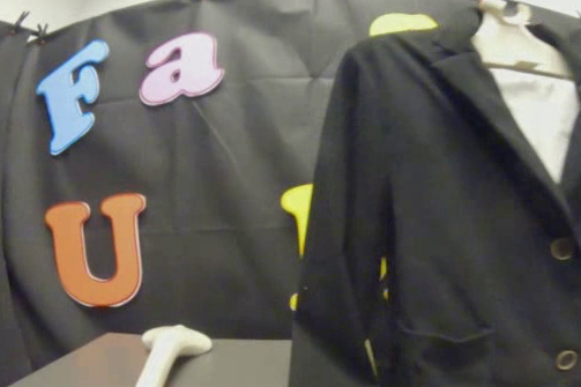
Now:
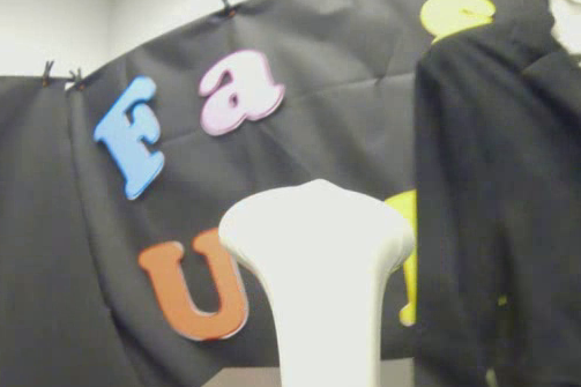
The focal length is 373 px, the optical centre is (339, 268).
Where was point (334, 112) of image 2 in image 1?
[264, 102]
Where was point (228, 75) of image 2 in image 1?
[177, 52]
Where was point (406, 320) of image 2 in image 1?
[292, 306]
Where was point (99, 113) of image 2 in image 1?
[49, 69]
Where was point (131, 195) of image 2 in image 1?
[54, 151]
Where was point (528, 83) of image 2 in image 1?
[435, 75]
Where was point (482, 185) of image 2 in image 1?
[377, 156]
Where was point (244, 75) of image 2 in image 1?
[192, 55]
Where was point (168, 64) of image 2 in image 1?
[127, 33]
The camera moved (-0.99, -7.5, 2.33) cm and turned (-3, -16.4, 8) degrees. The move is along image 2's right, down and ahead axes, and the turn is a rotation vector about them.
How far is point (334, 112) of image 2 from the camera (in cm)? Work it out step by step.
Match in image 1: (264, 102)
Lens distortion: too large to triangulate
Estimated depth: about 70.6 cm
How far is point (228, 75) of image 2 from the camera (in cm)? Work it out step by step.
Match in image 1: (177, 52)
Lens distortion: too large to triangulate
Estimated depth: about 71.7 cm
